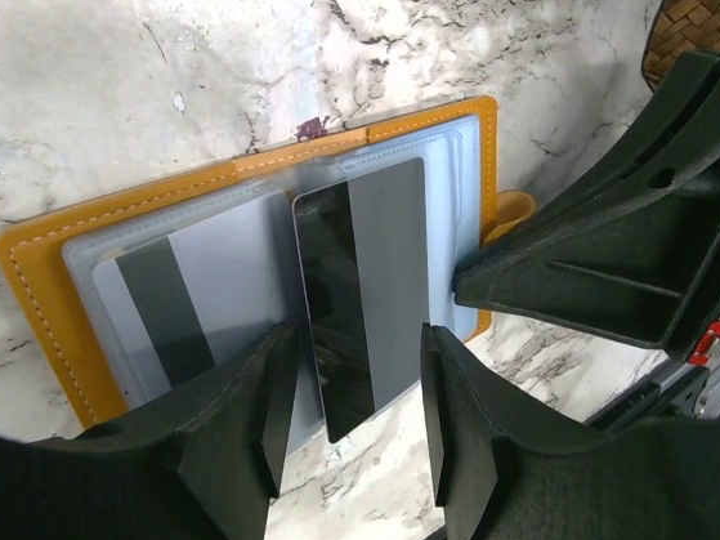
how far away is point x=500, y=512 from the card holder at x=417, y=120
It's about 13.6 centimetres.

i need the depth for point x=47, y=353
I'd say 12.4 centimetres.

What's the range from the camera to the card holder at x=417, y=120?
Estimated at 17.1 centimetres.

